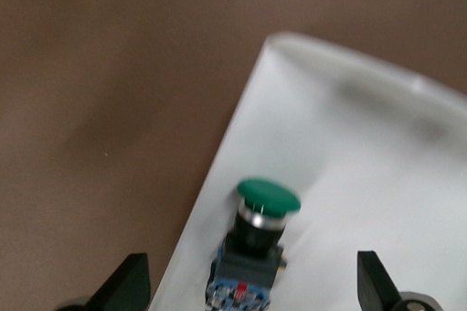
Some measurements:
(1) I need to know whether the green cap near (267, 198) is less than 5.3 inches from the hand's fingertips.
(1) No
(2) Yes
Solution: (2)
